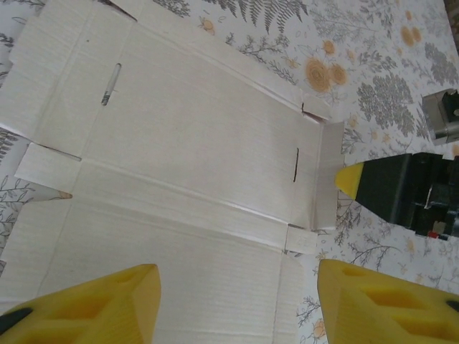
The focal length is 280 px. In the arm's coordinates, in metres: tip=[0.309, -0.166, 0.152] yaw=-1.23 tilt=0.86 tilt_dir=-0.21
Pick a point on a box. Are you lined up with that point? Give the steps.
Box: pixel (193, 136)
Where the gripper would land if lowered straight down: (142, 258)
Error right in the image ≈ 0.038 m
Error up in the image ≈ 0.103 m
Image right, in the arm's axes = (cos(yaw), sin(yaw)) = (cos(-1.23), sin(-1.23)) = (0.334, -0.942)
Image up, in the arm's axes = (-sin(yaw), cos(yaw)) = (0.942, 0.334)
Move = error right × image right + error up × image up = 0.038 × (0.334, -0.942) + 0.103 × (0.942, 0.334) = (0.110, -0.001) m
Goal = tip + move = (0.309, -0.166) + (0.110, -0.001) = (0.419, -0.167) m
Length of the move = √(0.110² + (-0.001)²) = 0.110 m
Lined up (within 0.02 m)? 0.110 ≥ 0.02, so no
